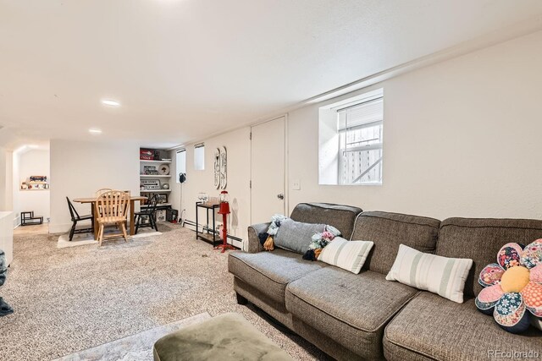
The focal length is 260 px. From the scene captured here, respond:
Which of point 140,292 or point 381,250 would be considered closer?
point 381,250

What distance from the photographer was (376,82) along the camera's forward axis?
2.42m

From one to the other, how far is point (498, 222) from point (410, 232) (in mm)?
509

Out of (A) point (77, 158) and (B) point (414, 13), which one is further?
(A) point (77, 158)

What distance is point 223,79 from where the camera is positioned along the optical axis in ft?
7.82

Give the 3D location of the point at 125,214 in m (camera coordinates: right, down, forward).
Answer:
(-2.90, 0.68, 5.11)

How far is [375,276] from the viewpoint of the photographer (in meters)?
1.87

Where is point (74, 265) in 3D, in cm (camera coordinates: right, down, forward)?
(-265, 115, 344)

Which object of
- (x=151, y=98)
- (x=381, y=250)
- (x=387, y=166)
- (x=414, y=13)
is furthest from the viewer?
(x=151, y=98)

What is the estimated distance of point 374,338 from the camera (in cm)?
126

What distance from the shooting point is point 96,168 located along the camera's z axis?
20.4 feet

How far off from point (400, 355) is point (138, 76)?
2716mm

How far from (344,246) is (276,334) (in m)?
0.86

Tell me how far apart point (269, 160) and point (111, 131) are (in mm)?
3181

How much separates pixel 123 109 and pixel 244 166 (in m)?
1.89

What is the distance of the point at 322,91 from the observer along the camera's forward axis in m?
2.72

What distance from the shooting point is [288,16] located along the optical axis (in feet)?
4.84

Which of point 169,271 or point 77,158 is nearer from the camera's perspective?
point 169,271

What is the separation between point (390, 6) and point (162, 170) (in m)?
7.23

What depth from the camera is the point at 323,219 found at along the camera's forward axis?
2533 mm

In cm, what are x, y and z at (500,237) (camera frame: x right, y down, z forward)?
(137, 34, 153)

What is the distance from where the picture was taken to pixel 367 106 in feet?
8.96

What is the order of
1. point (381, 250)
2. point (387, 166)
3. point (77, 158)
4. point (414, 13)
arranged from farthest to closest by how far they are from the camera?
point (77, 158)
point (387, 166)
point (381, 250)
point (414, 13)
